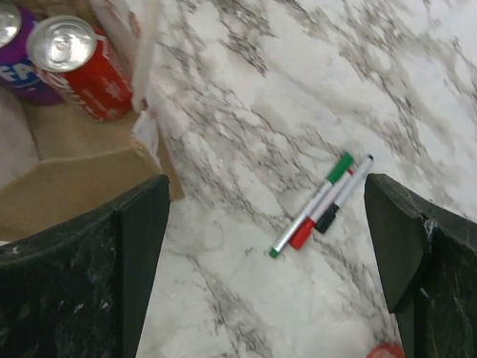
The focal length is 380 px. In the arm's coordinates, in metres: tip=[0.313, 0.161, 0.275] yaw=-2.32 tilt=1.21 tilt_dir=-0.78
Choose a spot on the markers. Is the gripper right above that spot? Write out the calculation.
Markers: pixel (321, 204)
Spot straight below the gripper: (249, 232)
Gap right in the image ≈ 0.075 m
Gap up in the image ≈ 0.028 m
Image right, in the arm's axes = (cos(yaw), sin(yaw)) = (cos(-2.32), sin(-2.32)) = (-0.681, -0.732)
Image up, in the arm's axes = (-sin(yaw), cos(yaw)) = (0.732, -0.681)
Move = gap right · image right + gap up · image up = 0.075 · (-0.681, -0.732) + 0.028 · (0.732, -0.681) = (-0.031, -0.074) m
New position = tip + move = (0.313, 0.161) + (-0.031, -0.074) = (0.282, 0.087) m
Length of the move = √((-0.031)² + (-0.074)²) = 0.080 m
Lined up (within 0.02 m)? 0.080 ≥ 0.02, so no
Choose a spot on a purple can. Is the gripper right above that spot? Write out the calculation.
Purple can: pixel (7, 32)
Spot straight below the gripper: (249, 232)
Gap right in the image ≈ -0.209 m
Gap up in the image ≈ 0.151 m
Image right, in the arm's axes = (cos(yaw), sin(yaw)) = (cos(-2.32), sin(-2.32)) = (-0.681, -0.732)
Image up, in the arm's axes = (-sin(yaw), cos(yaw)) = (0.732, -0.681)
Move = gap right · image right + gap up · image up = -0.209 · (-0.681, -0.732) + 0.151 · (0.732, -0.681) = (0.253, 0.050) m
New position = tip + move = (0.313, 0.161) + (0.253, 0.050) = (0.566, 0.211) m
Length of the move = √(0.253² + 0.050²) = 0.258 m
Lined up (within 0.02 m)? 0.258 ≥ 0.02, so no
